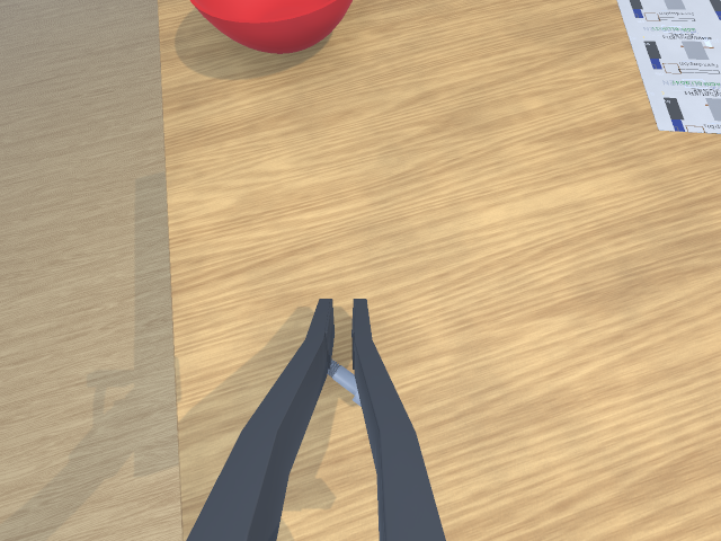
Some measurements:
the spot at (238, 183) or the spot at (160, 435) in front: spot at (238, 183)
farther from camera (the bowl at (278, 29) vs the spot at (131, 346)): spot at (131, 346)
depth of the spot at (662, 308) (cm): 15
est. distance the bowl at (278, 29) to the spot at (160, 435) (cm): 90
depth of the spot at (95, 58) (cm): 127
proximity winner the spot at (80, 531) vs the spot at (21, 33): spot at (80, 531)
